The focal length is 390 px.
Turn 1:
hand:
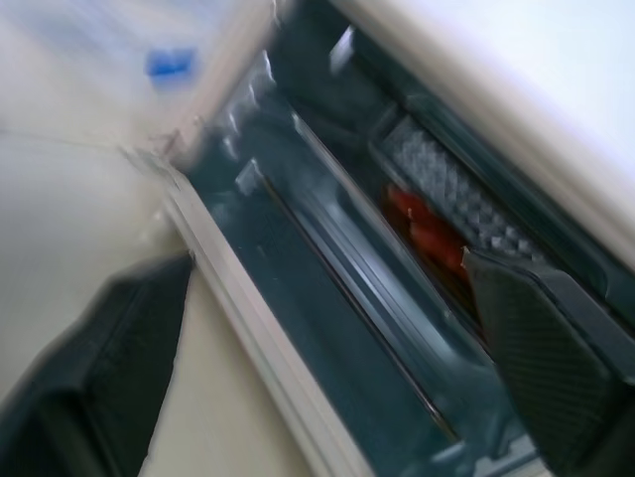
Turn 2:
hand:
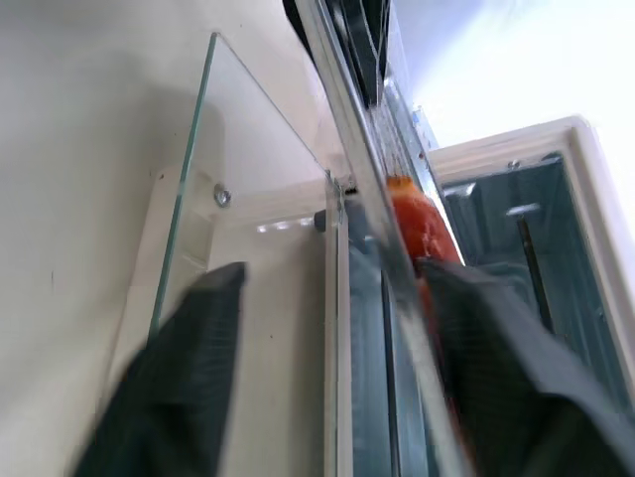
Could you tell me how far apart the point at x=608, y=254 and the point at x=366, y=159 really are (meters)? Best guess: 0.175 m.
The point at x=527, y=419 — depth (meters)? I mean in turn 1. The depth is 0.075 m.
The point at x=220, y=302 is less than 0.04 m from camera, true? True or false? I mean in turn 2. false
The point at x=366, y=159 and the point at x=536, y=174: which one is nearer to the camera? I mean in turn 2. The nearer one is the point at x=366, y=159.
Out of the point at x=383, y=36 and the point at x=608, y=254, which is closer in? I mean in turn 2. The point at x=383, y=36 is closest.
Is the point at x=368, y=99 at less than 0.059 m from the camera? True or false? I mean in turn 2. false
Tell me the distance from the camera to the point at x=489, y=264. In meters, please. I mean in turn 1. Looks like 0.089 m.
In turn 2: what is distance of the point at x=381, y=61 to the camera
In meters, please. That's 0.112 m.
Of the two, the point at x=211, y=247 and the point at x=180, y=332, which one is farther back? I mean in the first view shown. The point at x=211, y=247 is further away.
